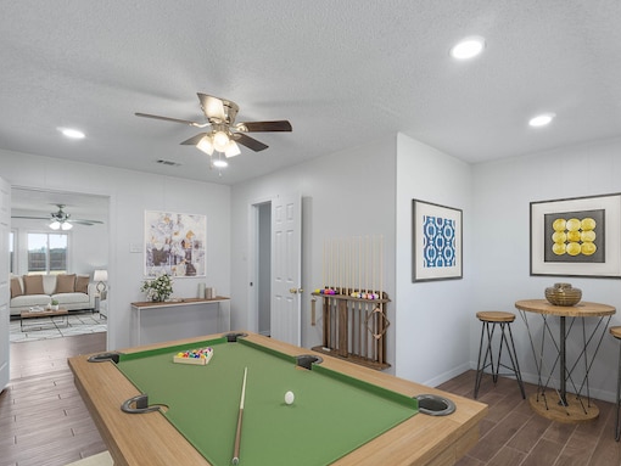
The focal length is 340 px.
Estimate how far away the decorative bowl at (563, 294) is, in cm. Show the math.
Edge pixels: (544, 294), (582, 294)
Actual size ≈ 31.1 cm
Size in pixels = 582 - 544 = 38 px
Depth = focal length × actual size / size in pixels = 340 × 31.1 / 38 = 278.3 cm
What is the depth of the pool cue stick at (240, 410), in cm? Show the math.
Edge pixels: (247, 367), (234, 465)
Actual size ≈ 29.9 cm
Size in pixels = √((247 - 234)² + (465 - 367)²) = 99 px
Depth = focal length × actual size / size in pixels = 340 × 29.9 / 99 = 102.7 cm
